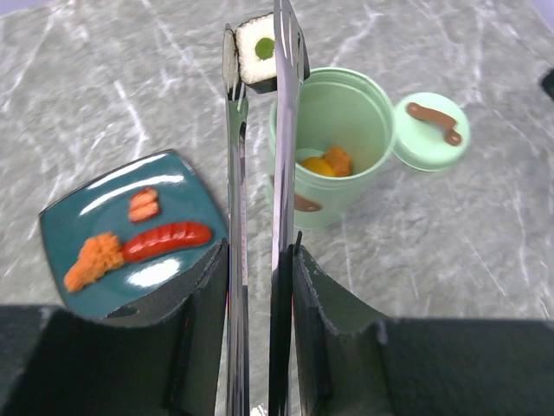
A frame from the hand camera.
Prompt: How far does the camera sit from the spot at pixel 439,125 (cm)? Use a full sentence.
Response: Looking through the camera, the spot at pixel 439,125 is about 42.8 centimeters away.

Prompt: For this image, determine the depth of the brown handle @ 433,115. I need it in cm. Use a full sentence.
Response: The brown handle @ 433,115 appears at a camera distance of 42.1 centimeters.

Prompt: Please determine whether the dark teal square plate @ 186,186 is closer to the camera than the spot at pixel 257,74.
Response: Nope.

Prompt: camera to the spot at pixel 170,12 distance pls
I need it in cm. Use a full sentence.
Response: Measured from the camera, the spot at pixel 170,12 is 49.3 centimeters away.

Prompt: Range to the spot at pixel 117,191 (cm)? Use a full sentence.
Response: The distance from the camera to the spot at pixel 117,191 is 39.2 centimeters.

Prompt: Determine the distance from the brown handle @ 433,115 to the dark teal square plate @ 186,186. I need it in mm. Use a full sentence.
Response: In the real scene, the brown handle @ 433,115 and the dark teal square plate @ 186,186 are separated by 316 millimeters, point to point.

